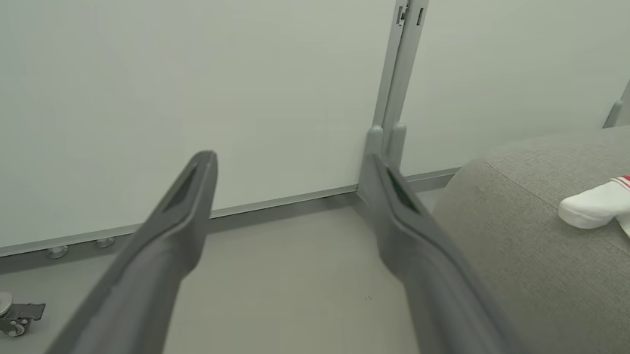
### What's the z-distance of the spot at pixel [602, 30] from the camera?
approx. 103.6 cm

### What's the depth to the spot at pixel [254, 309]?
approx. 68.0 cm

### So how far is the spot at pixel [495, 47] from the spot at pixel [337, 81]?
approx. 42.3 cm

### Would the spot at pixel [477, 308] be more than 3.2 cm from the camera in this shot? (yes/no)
yes

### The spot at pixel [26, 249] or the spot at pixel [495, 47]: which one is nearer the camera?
the spot at pixel [26, 249]

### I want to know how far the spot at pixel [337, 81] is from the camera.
approx. 74.1 cm

